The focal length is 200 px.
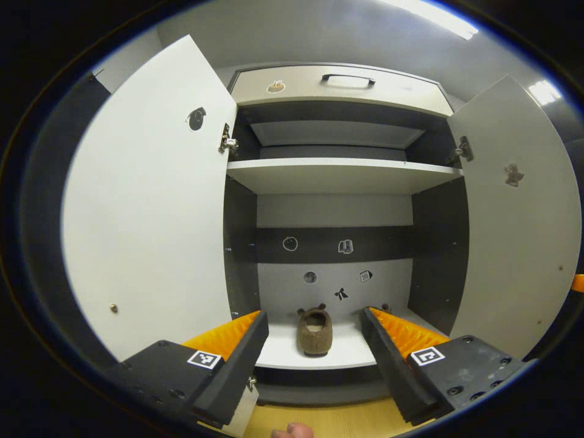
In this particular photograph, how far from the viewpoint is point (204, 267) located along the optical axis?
24.6 cm

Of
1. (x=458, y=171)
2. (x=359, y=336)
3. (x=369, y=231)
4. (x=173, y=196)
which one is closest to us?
(x=173, y=196)

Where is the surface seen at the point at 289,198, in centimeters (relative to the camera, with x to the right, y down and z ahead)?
(-0.9, -6.8, 57.1)

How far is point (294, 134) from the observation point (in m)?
0.52

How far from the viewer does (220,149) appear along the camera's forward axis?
288 millimetres

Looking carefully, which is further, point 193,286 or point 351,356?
point 351,356

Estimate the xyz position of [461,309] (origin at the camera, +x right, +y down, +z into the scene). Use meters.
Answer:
(0.350, 0.219, 0.248)

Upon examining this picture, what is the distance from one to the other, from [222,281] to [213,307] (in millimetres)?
56

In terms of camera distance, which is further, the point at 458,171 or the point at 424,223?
the point at 424,223

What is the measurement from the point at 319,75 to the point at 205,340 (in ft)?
1.80

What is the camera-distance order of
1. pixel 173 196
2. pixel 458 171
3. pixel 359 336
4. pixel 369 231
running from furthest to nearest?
pixel 369 231 → pixel 359 336 → pixel 458 171 → pixel 173 196

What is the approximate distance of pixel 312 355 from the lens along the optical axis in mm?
333

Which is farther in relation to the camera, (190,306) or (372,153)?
(372,153)

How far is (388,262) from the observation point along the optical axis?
0.53 m

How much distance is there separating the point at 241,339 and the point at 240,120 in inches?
17.41

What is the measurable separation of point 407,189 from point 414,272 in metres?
0.30

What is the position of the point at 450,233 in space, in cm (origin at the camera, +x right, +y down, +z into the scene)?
(36.4, 3.8, 34.0)

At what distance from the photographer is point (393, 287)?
1.720ft

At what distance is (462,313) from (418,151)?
0.51 meters

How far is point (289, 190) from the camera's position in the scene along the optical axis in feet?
1.73

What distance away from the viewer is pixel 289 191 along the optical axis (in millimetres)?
537

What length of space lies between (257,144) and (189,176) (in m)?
0.38

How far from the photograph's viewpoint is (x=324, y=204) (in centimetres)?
56.3
